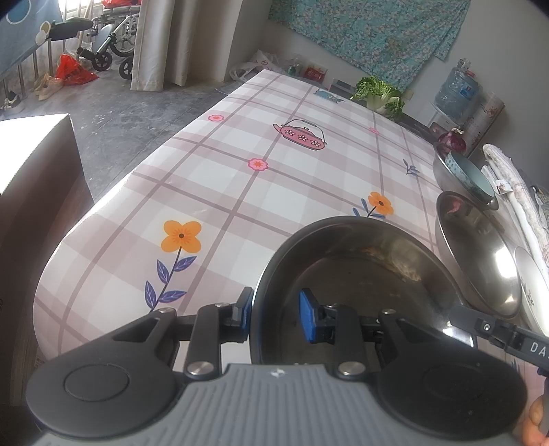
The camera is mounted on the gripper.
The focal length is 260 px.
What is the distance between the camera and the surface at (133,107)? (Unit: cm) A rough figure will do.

108 centimeters

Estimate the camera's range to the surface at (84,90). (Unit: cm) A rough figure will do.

110 centimeters

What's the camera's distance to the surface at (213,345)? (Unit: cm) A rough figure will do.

7 centimeters

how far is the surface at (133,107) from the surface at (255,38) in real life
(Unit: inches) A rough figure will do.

42 inches

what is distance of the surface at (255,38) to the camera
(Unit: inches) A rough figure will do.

59 inches

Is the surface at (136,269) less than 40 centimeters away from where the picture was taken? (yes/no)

yes

